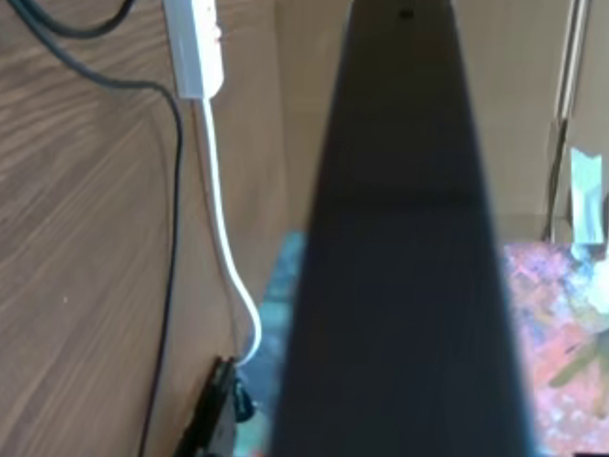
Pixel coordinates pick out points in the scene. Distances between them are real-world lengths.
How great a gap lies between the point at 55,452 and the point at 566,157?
82.5 cm

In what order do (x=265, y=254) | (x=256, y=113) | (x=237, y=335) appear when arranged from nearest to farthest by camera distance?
(x=237, y=335) → (x=256, y=113) → (x=265, y=254)

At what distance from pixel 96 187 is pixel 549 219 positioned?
78.5cm

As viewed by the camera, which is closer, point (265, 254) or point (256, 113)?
point (256, 113)

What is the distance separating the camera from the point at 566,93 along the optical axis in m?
0.887

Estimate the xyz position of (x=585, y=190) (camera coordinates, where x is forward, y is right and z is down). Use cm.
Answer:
(95.3, 46.6, -6.3)

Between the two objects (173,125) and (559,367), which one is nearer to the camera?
(173,125)

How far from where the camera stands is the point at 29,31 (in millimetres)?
346

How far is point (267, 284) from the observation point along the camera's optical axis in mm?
893

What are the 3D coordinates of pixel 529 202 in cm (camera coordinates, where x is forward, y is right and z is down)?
(97.9, 37.6, -4.4)

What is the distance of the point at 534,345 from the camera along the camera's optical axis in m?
1.103

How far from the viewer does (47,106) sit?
365 mm

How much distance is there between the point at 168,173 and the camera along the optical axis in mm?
534

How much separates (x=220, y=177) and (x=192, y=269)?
0.117m

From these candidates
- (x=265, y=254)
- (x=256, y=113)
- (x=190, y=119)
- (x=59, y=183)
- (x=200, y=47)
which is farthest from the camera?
(x=265, y=254)

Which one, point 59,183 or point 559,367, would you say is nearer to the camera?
point 59,183

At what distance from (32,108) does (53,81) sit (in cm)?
2.4

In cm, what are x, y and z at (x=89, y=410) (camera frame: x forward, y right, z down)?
(42.2, -13.5, 11.7)

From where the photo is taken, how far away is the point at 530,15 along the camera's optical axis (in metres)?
0.843

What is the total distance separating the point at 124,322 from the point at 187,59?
0.219m

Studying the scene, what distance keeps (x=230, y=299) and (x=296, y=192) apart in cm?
35.0

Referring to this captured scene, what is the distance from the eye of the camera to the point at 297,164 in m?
0.995

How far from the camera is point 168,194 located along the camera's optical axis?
1.757 ft
